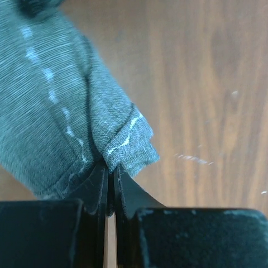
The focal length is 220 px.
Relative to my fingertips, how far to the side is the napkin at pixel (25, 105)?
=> 1.8in to the left.
